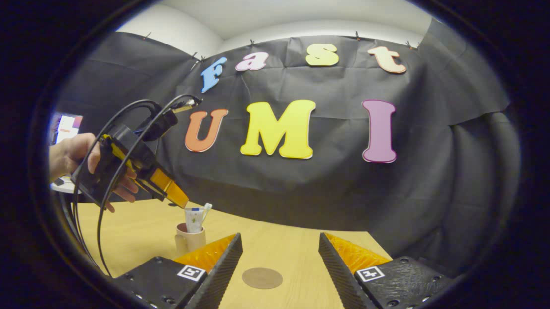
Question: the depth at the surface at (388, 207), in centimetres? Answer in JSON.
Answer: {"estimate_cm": 50.4}

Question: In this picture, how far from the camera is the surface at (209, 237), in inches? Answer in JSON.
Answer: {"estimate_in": 18.1}

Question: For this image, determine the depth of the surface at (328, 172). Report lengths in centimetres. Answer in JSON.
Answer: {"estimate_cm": 61.7}

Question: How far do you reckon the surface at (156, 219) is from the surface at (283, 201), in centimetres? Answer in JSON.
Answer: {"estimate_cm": 59.4}

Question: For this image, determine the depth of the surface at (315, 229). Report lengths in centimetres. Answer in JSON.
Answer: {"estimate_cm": 62.0}

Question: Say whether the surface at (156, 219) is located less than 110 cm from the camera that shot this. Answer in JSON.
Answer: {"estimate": true}

